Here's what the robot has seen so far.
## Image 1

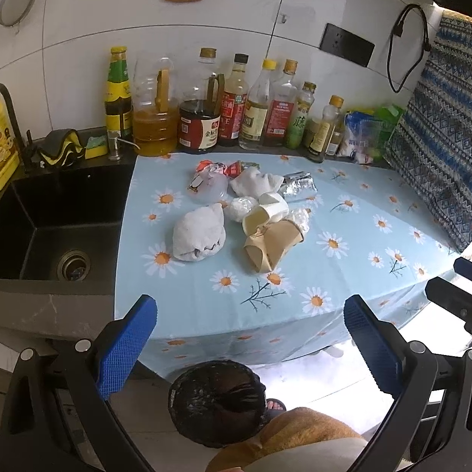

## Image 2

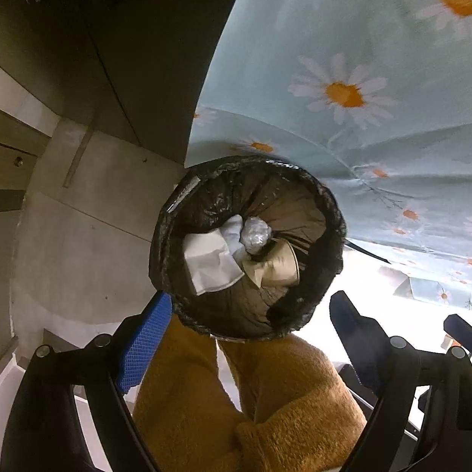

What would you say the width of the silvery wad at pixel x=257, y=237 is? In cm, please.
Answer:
5.2 cm
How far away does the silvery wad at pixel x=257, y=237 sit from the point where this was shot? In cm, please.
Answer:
37.4 cm
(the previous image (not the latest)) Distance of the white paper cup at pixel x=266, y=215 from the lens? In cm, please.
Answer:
33.2 cm
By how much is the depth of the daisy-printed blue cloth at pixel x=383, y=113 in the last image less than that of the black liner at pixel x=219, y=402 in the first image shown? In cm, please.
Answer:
46.2 cm
